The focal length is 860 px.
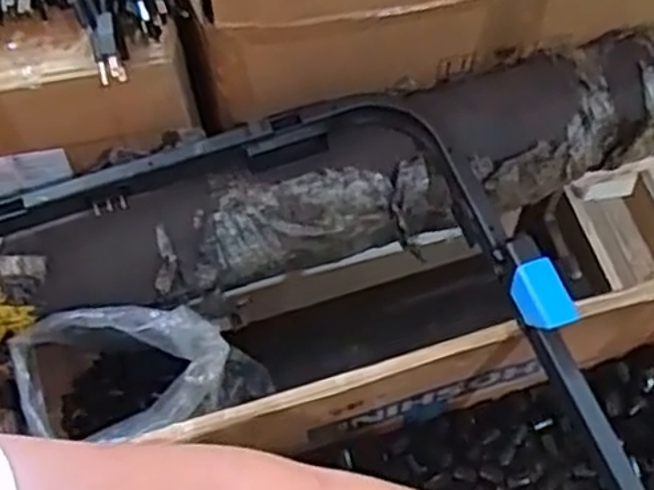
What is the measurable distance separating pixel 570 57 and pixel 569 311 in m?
0.298

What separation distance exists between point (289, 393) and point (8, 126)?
34.1 centimetres

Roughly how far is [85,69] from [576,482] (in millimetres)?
572

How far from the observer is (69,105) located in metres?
0.746

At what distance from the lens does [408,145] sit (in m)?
0.763

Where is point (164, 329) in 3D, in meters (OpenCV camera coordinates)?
(-0.137, 0.072, 0.724)

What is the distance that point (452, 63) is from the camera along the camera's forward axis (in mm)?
803

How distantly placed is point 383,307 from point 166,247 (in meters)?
0.283

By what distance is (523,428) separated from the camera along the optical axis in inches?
31.73

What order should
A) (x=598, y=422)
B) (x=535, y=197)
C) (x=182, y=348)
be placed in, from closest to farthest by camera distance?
(x=598, y=422)
(x=182, y=348)
(x=535, y=197)

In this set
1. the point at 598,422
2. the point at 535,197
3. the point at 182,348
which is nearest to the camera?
the point at 598,422

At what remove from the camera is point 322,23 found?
0.718 meters

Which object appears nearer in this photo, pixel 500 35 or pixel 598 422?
pixel 598 422

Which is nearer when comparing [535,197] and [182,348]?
[182,348]

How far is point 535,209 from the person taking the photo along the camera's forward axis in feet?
3.073

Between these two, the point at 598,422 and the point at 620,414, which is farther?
the point at 620,414

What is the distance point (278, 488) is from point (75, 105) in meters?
0.495

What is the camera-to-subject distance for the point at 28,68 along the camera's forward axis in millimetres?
737

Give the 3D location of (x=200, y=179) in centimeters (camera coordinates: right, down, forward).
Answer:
(-10.8, -5.5, 74.2)

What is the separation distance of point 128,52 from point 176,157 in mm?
105

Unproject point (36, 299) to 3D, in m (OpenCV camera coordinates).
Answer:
(-0.250, 0.047, 0.744)

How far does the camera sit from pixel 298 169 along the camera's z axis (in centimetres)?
76.0

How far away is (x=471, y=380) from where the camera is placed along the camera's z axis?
2.506ft
